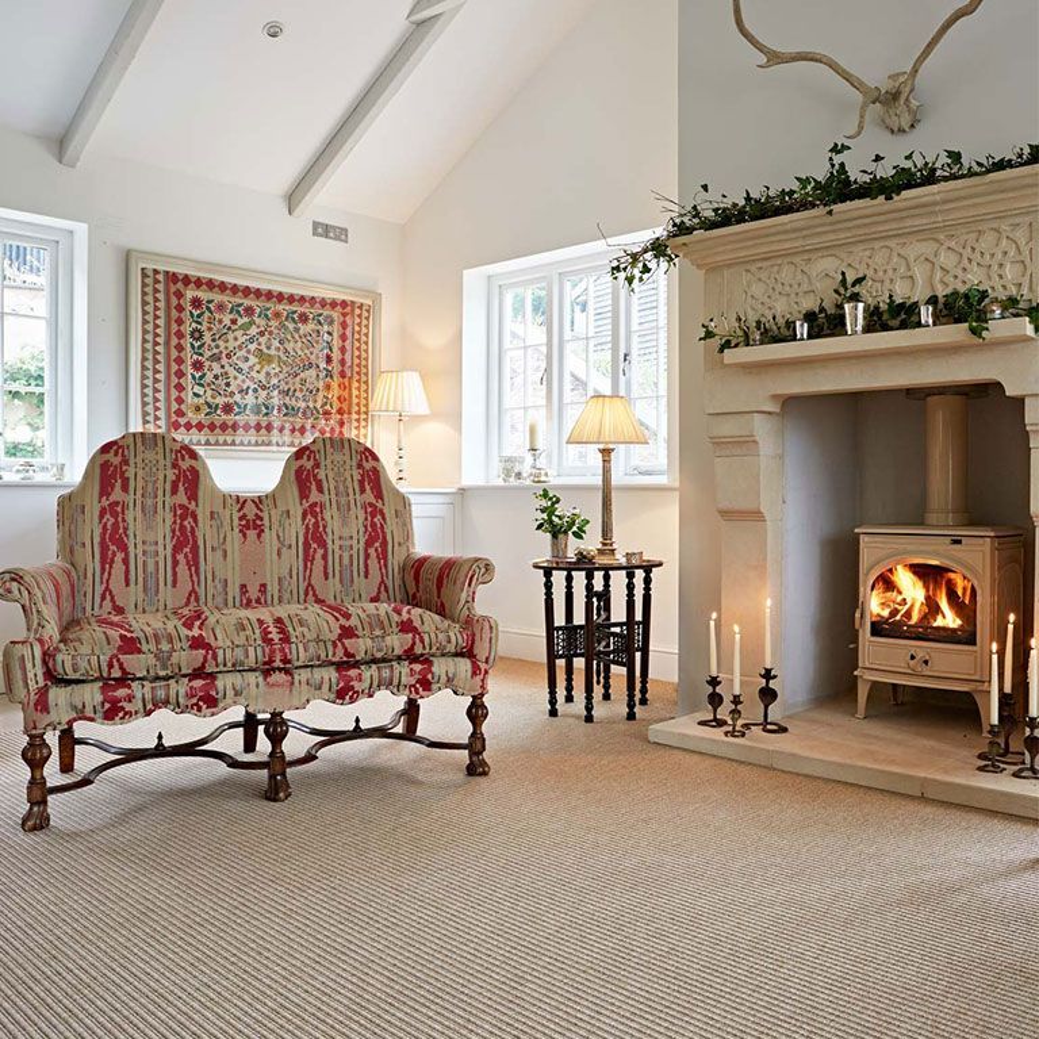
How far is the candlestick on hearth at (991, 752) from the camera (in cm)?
319.9
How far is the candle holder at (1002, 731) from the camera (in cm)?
326.2
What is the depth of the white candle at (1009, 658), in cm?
324.8
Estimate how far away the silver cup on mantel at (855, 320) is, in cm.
343.4
